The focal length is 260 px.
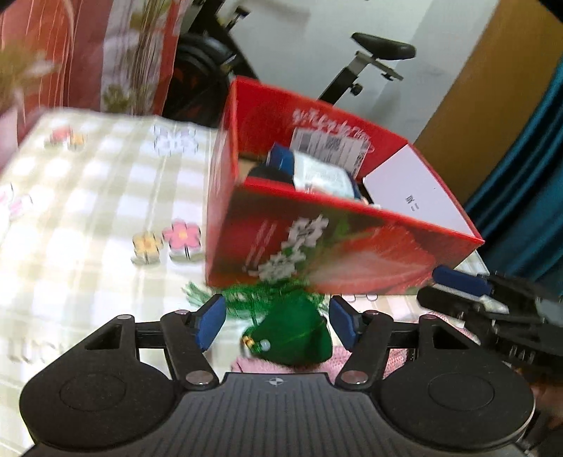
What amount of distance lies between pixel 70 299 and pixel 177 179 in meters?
0.20

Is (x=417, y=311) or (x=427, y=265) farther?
(x=417, y=311)

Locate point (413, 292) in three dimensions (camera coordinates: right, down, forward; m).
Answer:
(0.190, 0.075, 0.326)

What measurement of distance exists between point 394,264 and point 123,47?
2.411ft

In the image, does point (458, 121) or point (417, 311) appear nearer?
point (417, 311)

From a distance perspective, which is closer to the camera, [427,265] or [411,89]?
[427,265]

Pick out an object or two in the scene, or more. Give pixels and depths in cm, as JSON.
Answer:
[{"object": "tablecloth", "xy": [88, 211], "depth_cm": 23.6}, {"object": "exercise bike", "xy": [373, 60], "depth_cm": 76.5}, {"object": "box", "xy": [338, 246], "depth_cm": 21.2}, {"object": "packet", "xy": [322, 174], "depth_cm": 32.7}, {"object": "fringed cloth", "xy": [292, 334], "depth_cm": 17.7}]

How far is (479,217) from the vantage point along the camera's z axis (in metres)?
0.78

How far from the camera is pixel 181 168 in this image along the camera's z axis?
1.097 ft

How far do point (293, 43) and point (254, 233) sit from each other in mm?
1191

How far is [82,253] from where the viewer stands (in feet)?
0.68

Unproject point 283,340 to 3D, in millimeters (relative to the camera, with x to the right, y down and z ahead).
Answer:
(4, 73, 179)

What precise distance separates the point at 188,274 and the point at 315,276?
0.12 metres

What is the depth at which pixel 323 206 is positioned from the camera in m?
0.17

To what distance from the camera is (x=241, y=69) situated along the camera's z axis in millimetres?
850

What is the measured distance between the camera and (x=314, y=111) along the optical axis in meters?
0.34

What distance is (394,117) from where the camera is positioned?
952 millimetres

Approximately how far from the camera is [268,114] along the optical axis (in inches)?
13.18
